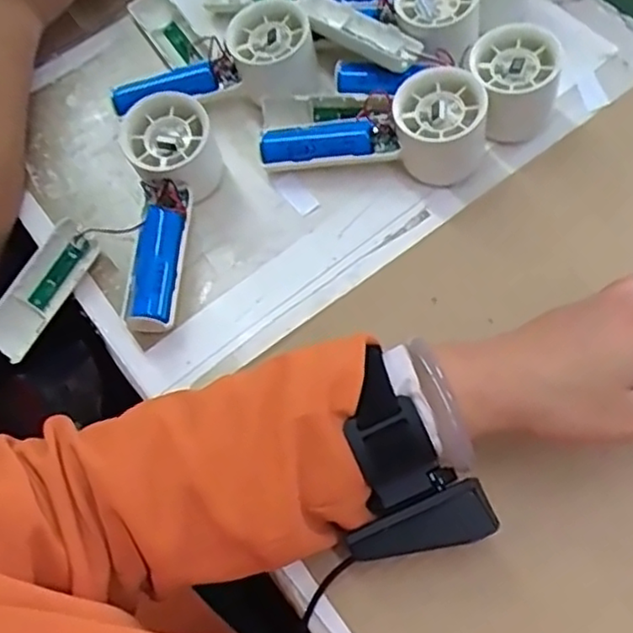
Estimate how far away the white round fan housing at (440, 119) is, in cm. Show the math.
Opposite edges: (440, 66), (440, 186)
Actual span ≈ 7.9 cm
Span in pixels = 186 − 66 = 120 px
Focal length ≈ 670 px
Depth = focal length × actual span / span in pixels = 670 × 7.9 / 120 = 44.1 cm
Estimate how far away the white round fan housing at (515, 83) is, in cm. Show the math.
Opposite edges: (514, 23), (514, 143)
Actual span ≈ 8.0 cm
Span in pixels = 143 − 23 = 120 px
Depth = focal length × actual span / span in pixels = 670 × 8.0 / 120 = 44.7 cm
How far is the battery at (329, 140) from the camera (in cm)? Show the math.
Opposite edges: (259, 150), (395, 136)
Actual span ≈ 9.2 cm
Span in pixels = √((395 − 259)² + (150 − 136)²) = 137 px
Depth = focal length × actual span / span in pixels = 670 × 9.2 / 137 = 45.0 cm
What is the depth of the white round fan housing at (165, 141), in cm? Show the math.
Opposite edges: (194, 99), (194, 202)
Actual span ≈ 6.9 cm
Span in pixels = 202 − 99 = 103 px
Depth = focal length × actual span / span in pixels = 670 × 6.9 / 103 = 44.9 cm
